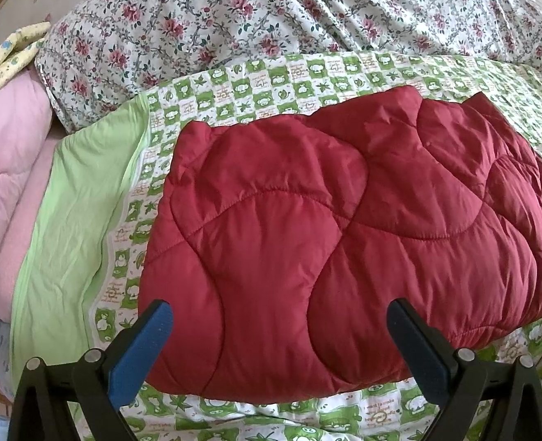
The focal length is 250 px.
### Judging by depth only, is the spot at (395,215) nearer to the viewer than the spot at (90,198)? (yes/no)
Yes

### Judging by depth only, is the spot at (417,131) nearer to the viewer than the spot at (418,83)? (yes/no)
Yes

### Is the spot at (395,417) at less than 100 mm from the camera? (yes/no)
No

### distance camera the spot at (201,314)
169 mm

### I need the actual distance from the spot at (201,314) to the spot at (187,309), not the on-screen one.
13 mm

### Please report the distance between the lens and the spot at (187,309).
173 mm

### If you measured straight from the spot at (395,417) to the spot at (417,131) with a ruler, what would you get?
282 mm

